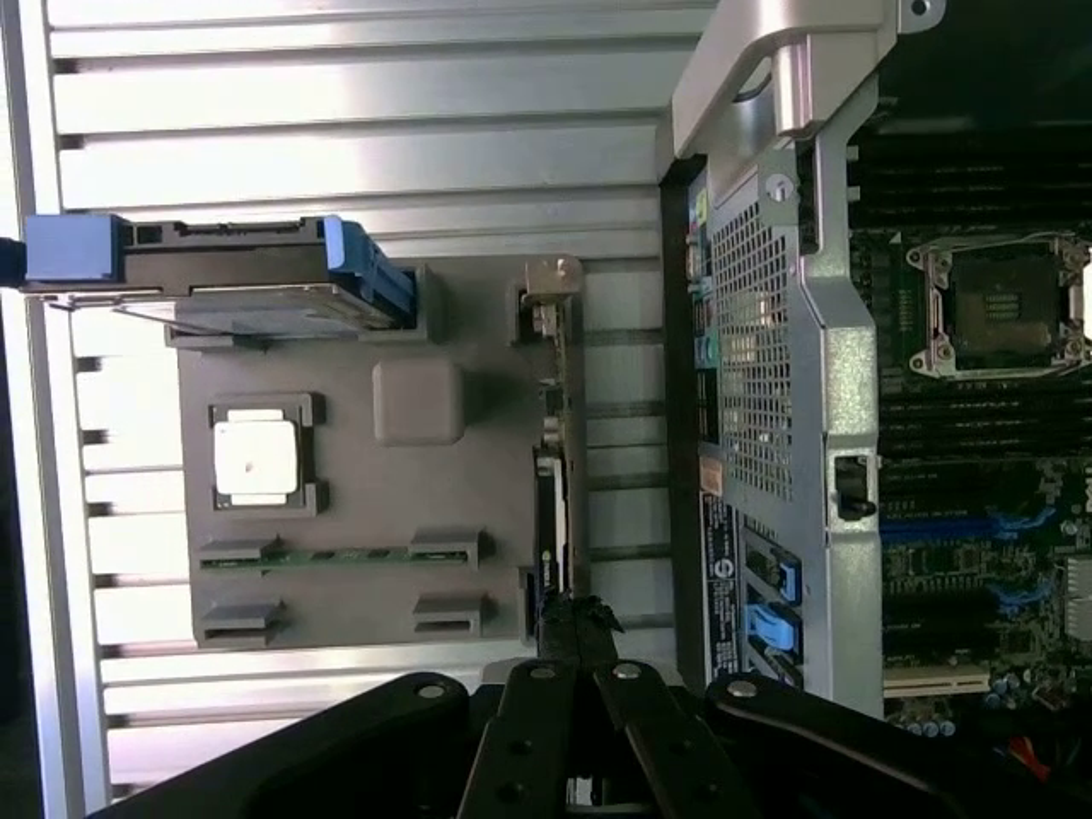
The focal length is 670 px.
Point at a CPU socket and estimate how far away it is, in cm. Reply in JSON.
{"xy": [1002, 294], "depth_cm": 35.2}
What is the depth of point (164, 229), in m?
0.210
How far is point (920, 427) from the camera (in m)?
0.354
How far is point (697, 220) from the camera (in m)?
0.335
